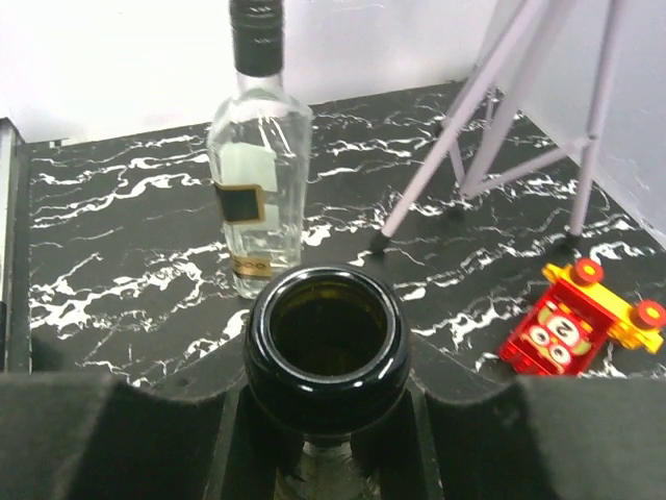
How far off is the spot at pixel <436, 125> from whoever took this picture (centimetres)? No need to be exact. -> Somewhere near 61cm.
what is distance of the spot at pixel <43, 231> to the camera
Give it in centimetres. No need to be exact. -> About 43cm from the camera.
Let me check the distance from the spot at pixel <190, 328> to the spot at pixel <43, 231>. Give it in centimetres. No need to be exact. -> That's roughly 21cm.
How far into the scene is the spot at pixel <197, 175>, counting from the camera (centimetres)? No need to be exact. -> 51cm from the camera.
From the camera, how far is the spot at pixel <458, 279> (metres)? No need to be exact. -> Maybe 0.45m.
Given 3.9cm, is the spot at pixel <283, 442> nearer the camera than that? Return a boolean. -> false
